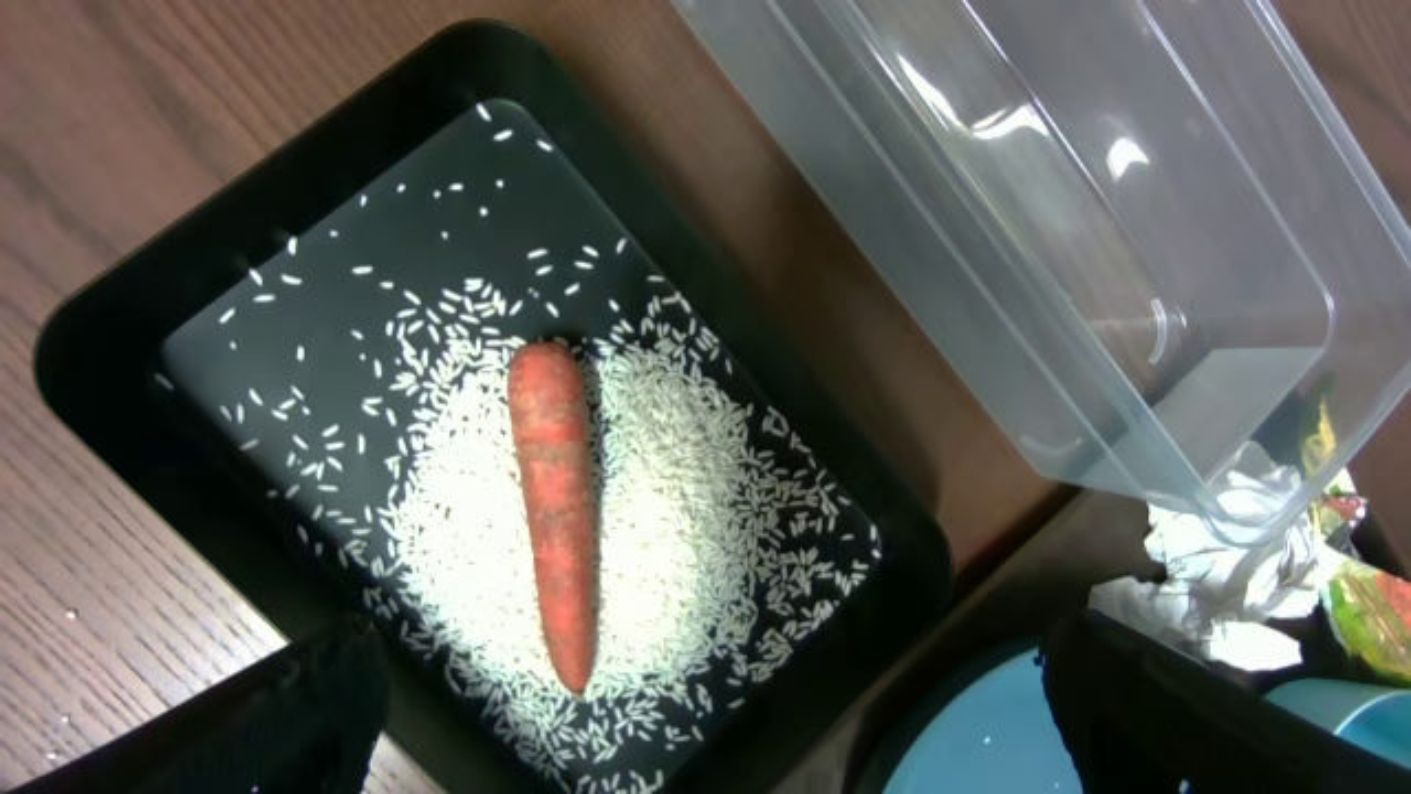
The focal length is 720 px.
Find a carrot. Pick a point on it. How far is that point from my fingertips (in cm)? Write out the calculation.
Where the fingertips would meet: pixel (703, 651), depth: about 9.5 cm
Carrot: pixel (545, 382), depth: about 25.3 cm
Forward = object depth - fingertip depth = 25.3 - 9.5 = 15.8 cm
Right of the fingertips: about -5.7 cm
Down from the fingertips: about -3.9 cm
Distance = sqrt(forward^2 + right^2 + down^2) = sqrt(15.8^2 + (-5.7)^2 + (-3.9)^2) = 17.2 cm
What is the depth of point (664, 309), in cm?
28.7
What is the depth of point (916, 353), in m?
0.32
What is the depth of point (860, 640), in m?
0.30
